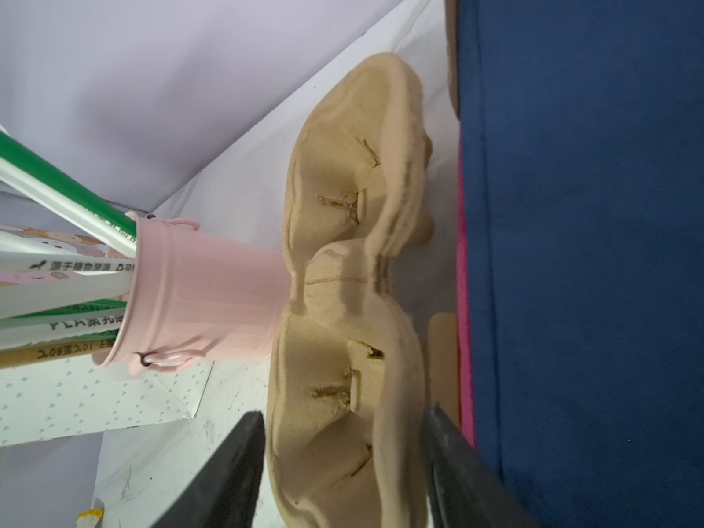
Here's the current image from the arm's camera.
In the left-right direction, how far is the tan pulp cup tray located at x=346, y=387 from the fingers in cm? Reply in plain English. Answer: Around 0.5cm to the right.
How much approach distance remains between the fingertips and the tan pulp cup tray located at x=346, y=387 in cm? Reply in plain English. Answer: Approximately 6.0cm.
